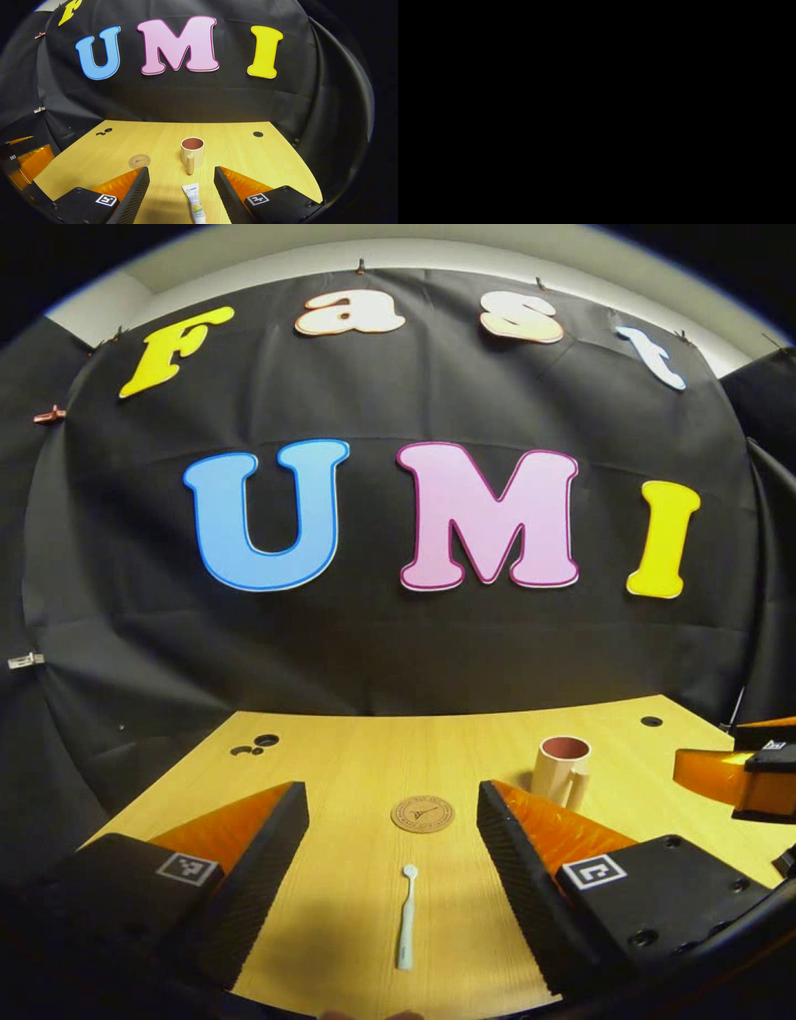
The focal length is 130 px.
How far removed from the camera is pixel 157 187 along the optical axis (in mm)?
330

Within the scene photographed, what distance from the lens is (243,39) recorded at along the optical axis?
0.482 m

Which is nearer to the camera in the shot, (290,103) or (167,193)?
(167,193)

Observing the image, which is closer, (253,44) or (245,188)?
(245,188)

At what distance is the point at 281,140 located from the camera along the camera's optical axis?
54.1 centimetres

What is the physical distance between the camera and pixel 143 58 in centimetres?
51.0

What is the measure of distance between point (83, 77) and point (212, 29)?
0.769 meters

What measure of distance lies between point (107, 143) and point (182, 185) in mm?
457

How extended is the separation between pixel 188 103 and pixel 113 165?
484 millimetres

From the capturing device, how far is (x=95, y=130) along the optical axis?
2.096 feet

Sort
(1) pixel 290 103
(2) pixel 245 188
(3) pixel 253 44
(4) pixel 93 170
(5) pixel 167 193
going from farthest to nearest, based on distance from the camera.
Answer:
(1) pixel 290 103
(3) pixel 253 44
(4) pixel 93 170
(5) pixel 167 193
(2) pixel 245 188

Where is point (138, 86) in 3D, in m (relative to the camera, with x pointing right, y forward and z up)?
(-0.304, 0.596, 0.146)

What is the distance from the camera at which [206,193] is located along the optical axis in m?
0.313

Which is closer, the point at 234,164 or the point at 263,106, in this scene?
the point at 234,164

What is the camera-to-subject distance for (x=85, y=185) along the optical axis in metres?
0.261

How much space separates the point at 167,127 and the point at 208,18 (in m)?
0.666

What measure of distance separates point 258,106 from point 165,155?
55.1cm

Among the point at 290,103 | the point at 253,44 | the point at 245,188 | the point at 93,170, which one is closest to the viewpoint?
the point at 245,188

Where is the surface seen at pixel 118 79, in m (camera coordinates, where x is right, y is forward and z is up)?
(-0.410, 0.560, 0.194)

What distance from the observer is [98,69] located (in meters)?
0.499

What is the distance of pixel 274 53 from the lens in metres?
0.503

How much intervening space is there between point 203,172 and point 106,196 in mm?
388

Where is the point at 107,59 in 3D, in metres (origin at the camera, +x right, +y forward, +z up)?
(-0.443, 0.478, 0.300)
